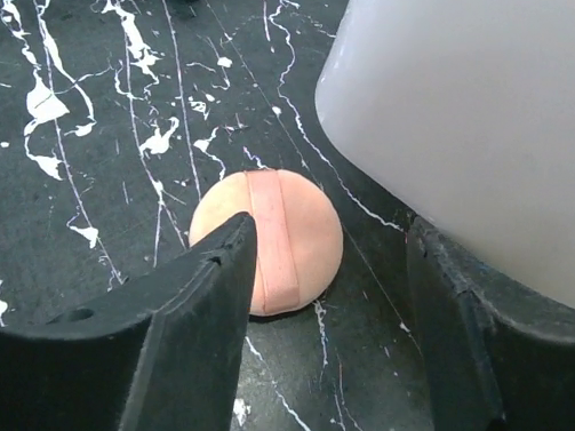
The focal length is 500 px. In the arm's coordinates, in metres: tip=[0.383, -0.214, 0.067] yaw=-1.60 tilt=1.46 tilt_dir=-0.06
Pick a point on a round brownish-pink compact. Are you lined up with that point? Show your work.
Round brownish-pink compact: at (288, 206)
Spot straight below the gripper: (330, 224)
Error right in the image ≈ -0.006 m
Error up in the image ≈ 0.028 m
Image right, in the arm's axes = (cos(yaw), sin(yaw)) = (cos(-1.60), sin(-1.60)) = (-0.029, -1.000)
Image up, in the arm's axes = (-sin(yaw), cos(yaw)) = (1.000, -0.029)
Move = error right · image right + error up · image up = -0.006 · (-0.029, -1.000) + 0.028 · (1.000, -0.029) = (0.028, 0.005) m
Target = tip + move = (0.383, -0.214) + (0.028, 0.005) = (0.411, -0.209) m
Length of the move = √(0.028² + 0.005²) = 0.028 m
Lined up (within 0.02 m)? 0.028 ≥ 0.02, so no
